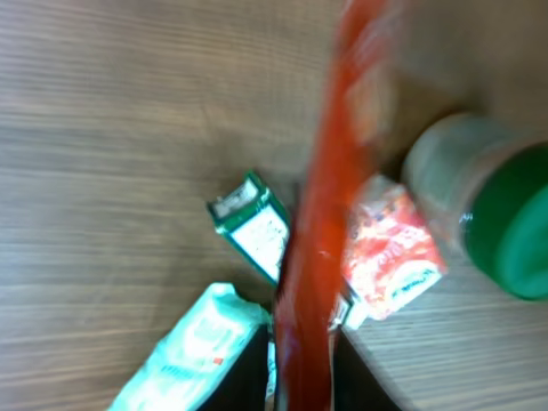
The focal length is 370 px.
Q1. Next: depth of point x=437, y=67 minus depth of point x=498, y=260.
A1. around 0.044 m

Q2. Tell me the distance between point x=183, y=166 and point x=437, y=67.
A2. around 0.137 m

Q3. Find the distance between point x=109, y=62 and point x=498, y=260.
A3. around 0.175 m

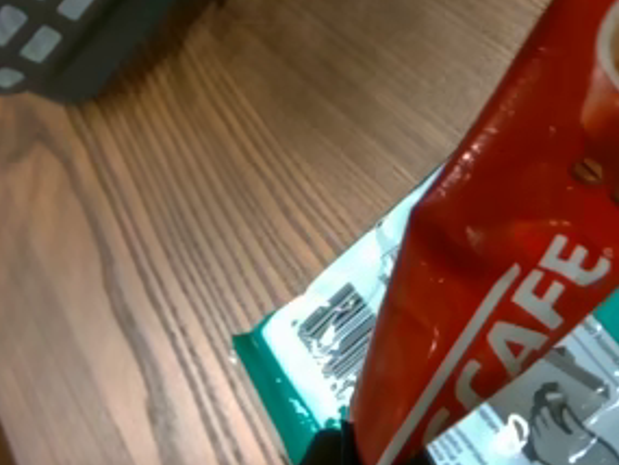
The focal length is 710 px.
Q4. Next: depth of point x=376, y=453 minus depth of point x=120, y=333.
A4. around -0.280 m

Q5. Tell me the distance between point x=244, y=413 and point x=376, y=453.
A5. around 0.237 m

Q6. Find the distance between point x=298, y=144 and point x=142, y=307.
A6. around 0.112 m

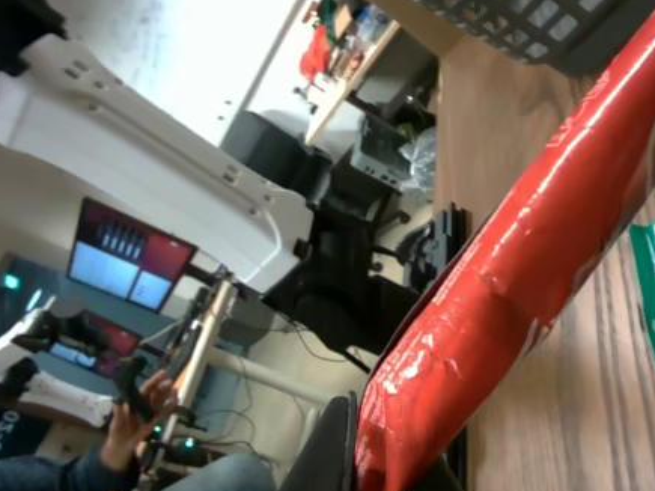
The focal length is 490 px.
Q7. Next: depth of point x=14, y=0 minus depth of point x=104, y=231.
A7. around -1.267 m

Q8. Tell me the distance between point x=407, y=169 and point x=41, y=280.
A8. around 2.745 m

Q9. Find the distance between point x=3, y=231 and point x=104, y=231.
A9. around 2.337 m

